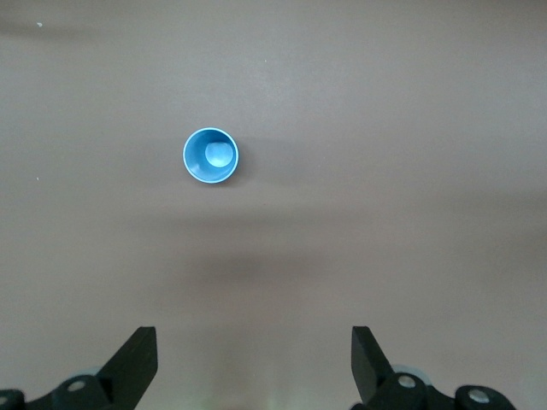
From the wrist camera's point of view, how high or low is the light-blue cup relative to the gripper's aim (centimeters)? Tell me briefly.
That's 12.1 cm up, gripper frame.
what's the side-to-side gap from the fingers to the light-blue cup
Report lengths in centimeters. Tell me briefly.
10.4 cm left, roughly.
How far forward is the light-blue cup, measured from the fingertips along where the gripper points (centimeters)? Tell me briefly.
It's 41.5 cm.
